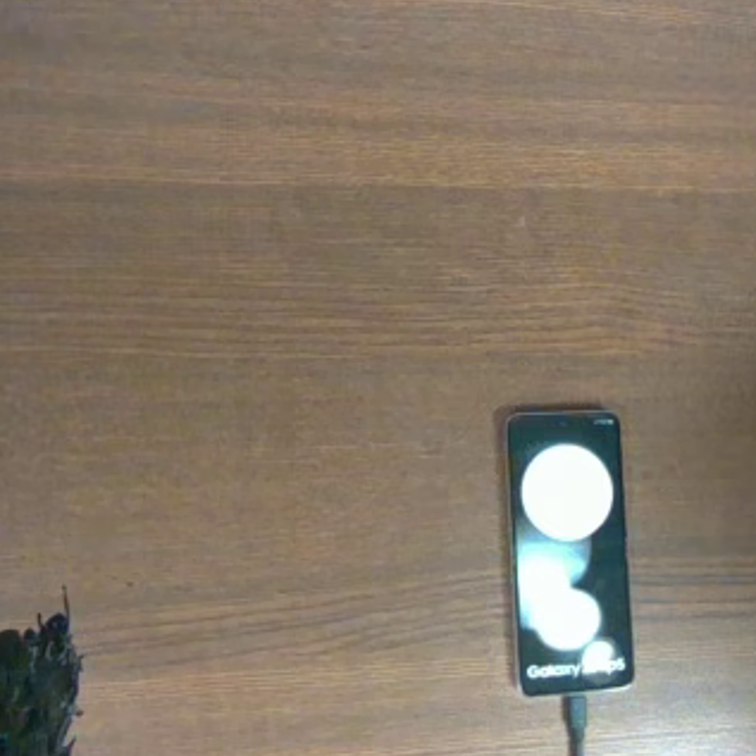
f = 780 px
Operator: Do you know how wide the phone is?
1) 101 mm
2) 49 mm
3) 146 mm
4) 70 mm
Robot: 4
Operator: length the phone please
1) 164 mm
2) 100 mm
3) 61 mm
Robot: 1
